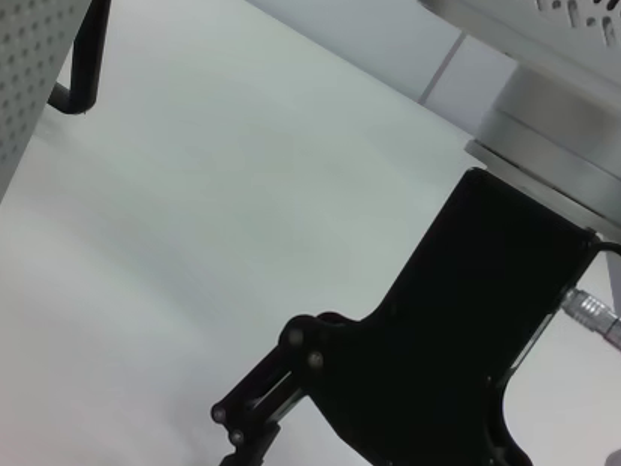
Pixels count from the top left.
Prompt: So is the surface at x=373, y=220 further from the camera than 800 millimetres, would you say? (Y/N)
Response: N

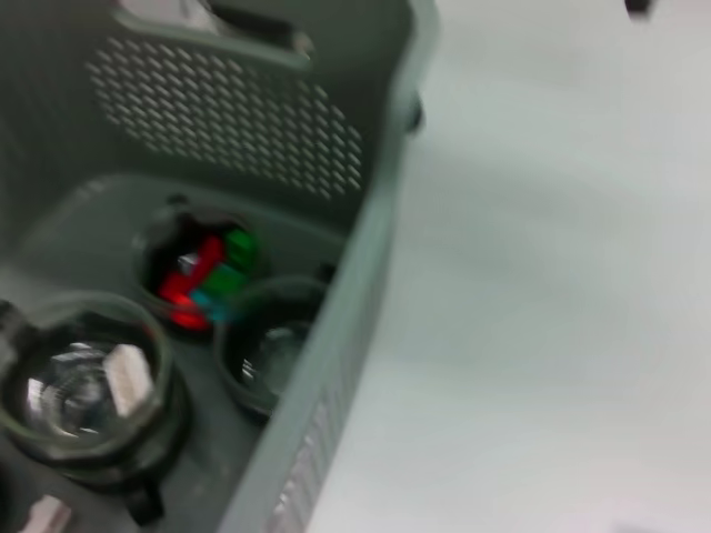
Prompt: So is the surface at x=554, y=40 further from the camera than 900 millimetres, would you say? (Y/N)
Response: N

